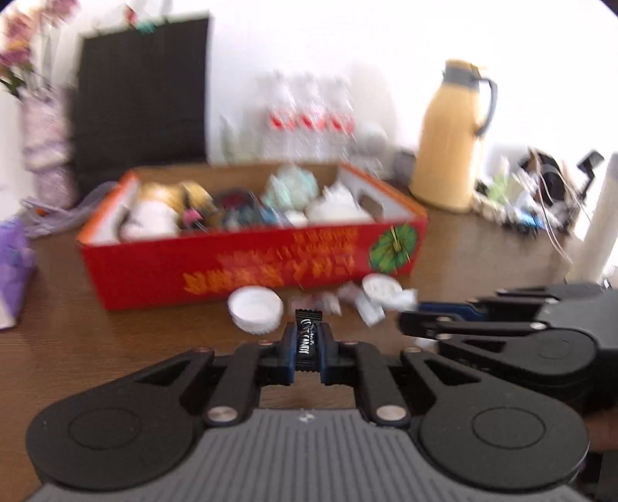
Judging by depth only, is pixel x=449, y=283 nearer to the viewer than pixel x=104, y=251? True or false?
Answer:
false
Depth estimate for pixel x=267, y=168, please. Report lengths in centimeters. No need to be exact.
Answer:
42 centimeters
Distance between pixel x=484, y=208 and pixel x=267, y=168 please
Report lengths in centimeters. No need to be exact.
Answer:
45 centimeters
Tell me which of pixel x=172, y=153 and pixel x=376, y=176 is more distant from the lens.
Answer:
pixel x=376, y=176
